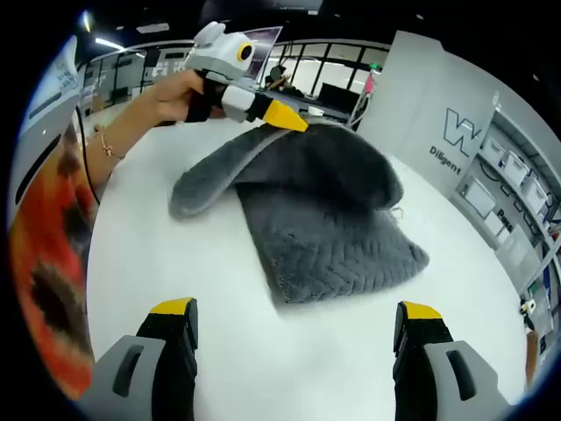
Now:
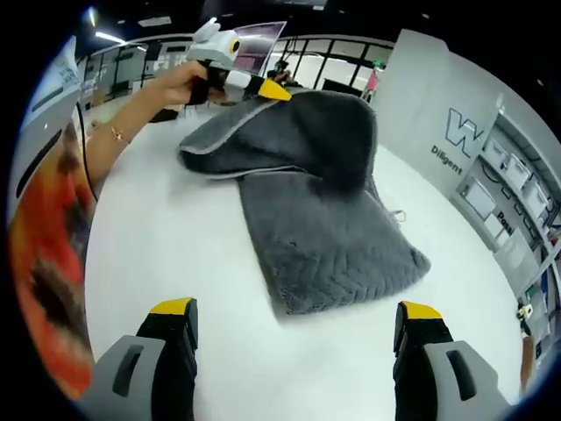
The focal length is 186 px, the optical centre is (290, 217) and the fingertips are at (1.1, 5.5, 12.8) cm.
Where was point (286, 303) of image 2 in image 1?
[284, 292]
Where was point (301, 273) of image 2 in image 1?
[299, 263]
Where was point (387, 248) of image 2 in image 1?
[385, 243]
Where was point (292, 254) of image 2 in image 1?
[290, 245]
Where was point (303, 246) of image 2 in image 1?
[301, 237]
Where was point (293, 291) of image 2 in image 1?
[291, 280]
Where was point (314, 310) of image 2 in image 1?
[312, 299]
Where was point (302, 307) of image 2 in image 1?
[301, 295]
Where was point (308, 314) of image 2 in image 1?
[307, 303]
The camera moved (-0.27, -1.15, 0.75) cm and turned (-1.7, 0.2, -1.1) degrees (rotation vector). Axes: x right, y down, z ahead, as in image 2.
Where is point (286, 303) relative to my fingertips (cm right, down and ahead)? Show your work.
Same point in image 1: (284, 292)
Lens distortion: too large to triangulate
Depth ≈ 14.8 cm
Right of the camera ≈ -0.4 cm
Down from the camera ≈ 7.4 cm
Offset = (right, down, depth) − fingertips = (-0.4, 7.4, 14.8) − (1.1, 5.5, 12.8) = (-1.5, 1.9, 2.0) cm
Between the fingers? no
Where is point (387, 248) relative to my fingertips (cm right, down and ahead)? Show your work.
Same point in image 1: (385, 243)
Lens distortion: too large to triangulate
Depth ≈ 24.2 cm
Right of the camera ≈ 14.1 cm
Down from the camera ≈ 4.5 cm
Offset = (right, down, depth) − fingertips = (14.1, 4.5, 24.2) − (1.1, 5.5, 12.8) = (13.0, -1.0, 11.4) cm
Between the fingers? no
